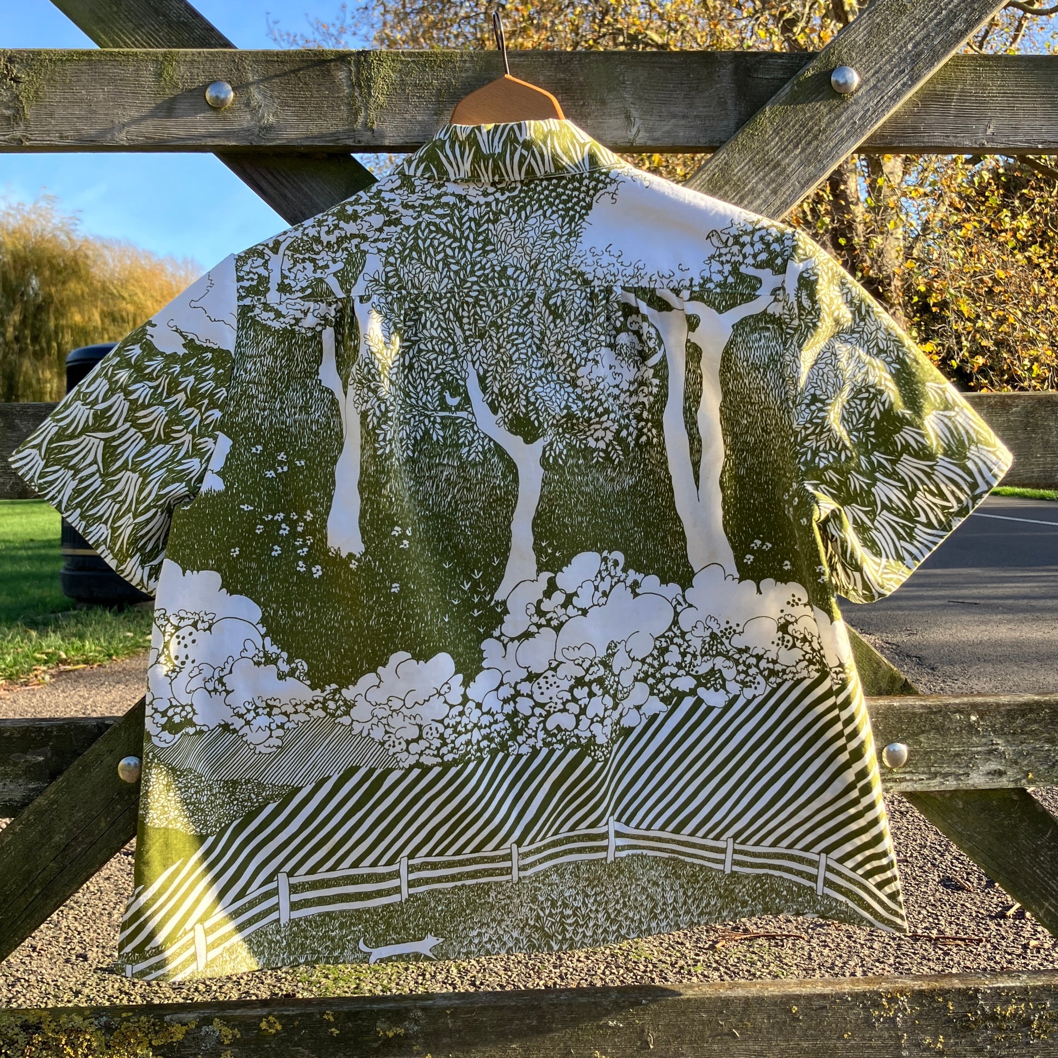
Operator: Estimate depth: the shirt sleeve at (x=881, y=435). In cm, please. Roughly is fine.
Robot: 110
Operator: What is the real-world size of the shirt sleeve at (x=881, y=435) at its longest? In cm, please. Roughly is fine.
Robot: 28
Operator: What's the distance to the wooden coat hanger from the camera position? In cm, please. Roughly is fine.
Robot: 118
